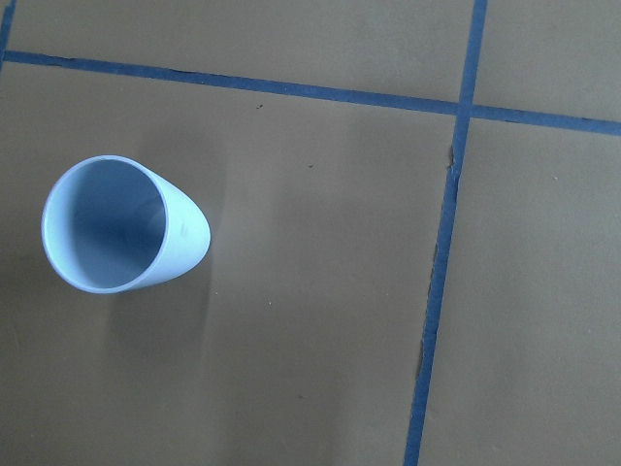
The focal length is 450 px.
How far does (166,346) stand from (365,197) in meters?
0.194

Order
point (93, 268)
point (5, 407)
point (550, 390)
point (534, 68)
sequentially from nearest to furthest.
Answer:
point (93, 268) → point (550, 390) → point (534, 68) → point (5, 407)

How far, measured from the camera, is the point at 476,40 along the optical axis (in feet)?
1.140

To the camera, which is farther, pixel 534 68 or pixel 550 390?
pixel 534 68

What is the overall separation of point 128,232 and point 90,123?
0.107 meters

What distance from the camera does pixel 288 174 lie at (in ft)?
1.163

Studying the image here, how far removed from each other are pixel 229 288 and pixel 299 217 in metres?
0.078

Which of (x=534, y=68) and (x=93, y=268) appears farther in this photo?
(x=534, y=68)

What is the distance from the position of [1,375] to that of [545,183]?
0.455 meters

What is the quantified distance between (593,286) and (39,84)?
0.472 metres

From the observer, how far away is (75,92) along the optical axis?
1.251 feet

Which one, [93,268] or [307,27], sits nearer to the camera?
[93,268]

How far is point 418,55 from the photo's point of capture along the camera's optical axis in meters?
0.352

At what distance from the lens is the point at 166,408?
0.348 metres

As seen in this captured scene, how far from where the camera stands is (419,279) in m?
0.336

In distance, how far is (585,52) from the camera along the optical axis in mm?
338

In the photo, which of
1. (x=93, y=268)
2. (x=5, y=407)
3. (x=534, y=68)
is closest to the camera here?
(x=93, y=268)

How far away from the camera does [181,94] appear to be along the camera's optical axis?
1.215 feet

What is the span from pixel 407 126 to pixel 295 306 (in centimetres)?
16.3

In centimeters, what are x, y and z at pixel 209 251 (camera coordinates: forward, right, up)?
(35.6, -8.1, -1.6)

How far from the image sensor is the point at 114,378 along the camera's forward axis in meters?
0.355

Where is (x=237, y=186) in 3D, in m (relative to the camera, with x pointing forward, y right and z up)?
(0.358, -0.059, 0.036)

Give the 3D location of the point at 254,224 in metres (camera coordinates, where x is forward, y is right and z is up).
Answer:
(0.354, -0.045, 0.005)
